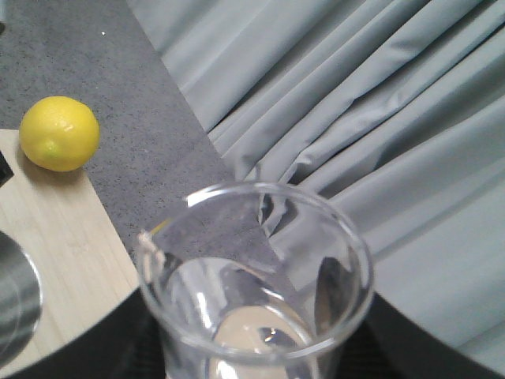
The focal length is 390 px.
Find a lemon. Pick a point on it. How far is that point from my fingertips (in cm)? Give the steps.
Where the fingertips would meet: at (257, 286), depth ≈ 11.7 cm
Lemon: at (58, 129), depth ≈ 33.6 cm
Forward = object depth − fingertip depth = 33.6 − 11.7 = 21.9 cm
Right of the fingertips ≈ -17.0 cm
Down from the fingertips ≈ -7.6 cm
Distance = √(forward² + right² + down²) = √(21.9² + (-17.0)² + (-7.6)²) = 28.7 cm
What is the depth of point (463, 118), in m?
0.557
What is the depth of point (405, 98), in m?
0.567
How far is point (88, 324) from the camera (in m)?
0.317
